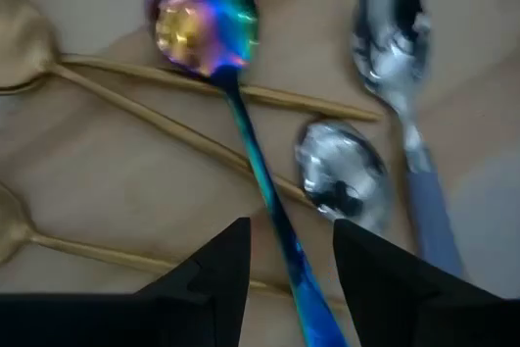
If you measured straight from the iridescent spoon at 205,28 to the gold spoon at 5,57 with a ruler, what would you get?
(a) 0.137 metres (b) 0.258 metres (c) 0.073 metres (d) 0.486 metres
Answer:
c
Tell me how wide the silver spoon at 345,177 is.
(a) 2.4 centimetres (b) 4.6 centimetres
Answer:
b
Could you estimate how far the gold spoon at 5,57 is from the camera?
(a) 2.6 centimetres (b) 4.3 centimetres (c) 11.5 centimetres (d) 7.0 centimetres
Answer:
c
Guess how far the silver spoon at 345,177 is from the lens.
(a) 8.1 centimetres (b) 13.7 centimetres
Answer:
b
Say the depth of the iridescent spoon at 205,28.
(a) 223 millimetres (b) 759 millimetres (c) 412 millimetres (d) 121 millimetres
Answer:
d
